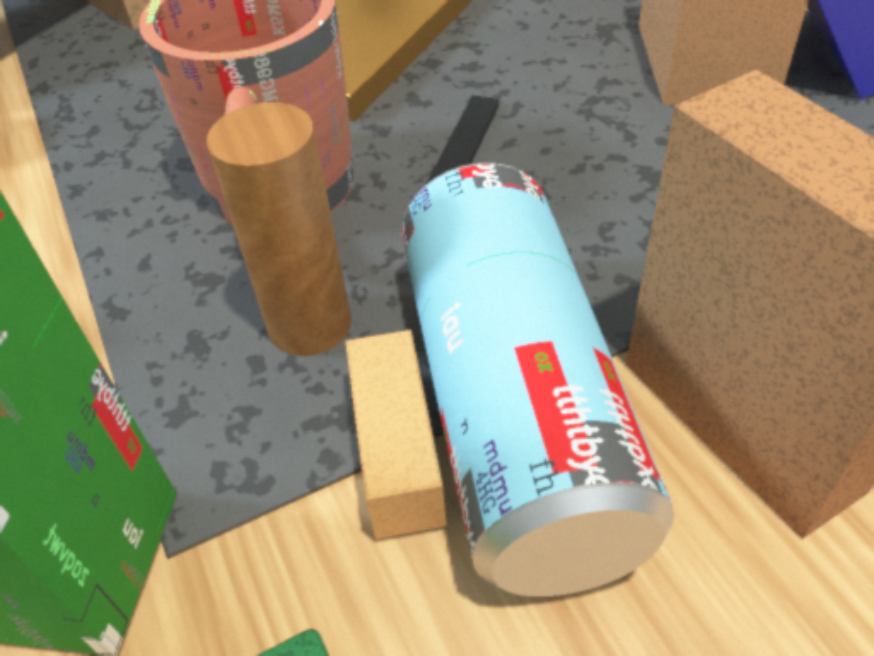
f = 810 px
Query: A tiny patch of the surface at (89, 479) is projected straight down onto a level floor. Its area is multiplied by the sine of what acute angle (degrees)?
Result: 0 deg
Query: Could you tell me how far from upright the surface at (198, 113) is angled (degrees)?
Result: 2 deg
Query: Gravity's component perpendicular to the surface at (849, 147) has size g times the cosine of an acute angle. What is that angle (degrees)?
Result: 0 deg
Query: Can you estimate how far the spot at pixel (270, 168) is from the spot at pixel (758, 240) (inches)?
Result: 5 inches
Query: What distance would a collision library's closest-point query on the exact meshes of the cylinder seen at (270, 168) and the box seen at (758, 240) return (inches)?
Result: 4 inches
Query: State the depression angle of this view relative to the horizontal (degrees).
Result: 49 deg
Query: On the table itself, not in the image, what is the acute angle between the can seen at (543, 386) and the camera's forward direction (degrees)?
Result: 6 deg
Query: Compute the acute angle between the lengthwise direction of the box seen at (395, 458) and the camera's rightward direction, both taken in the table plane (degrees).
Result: 80 deg
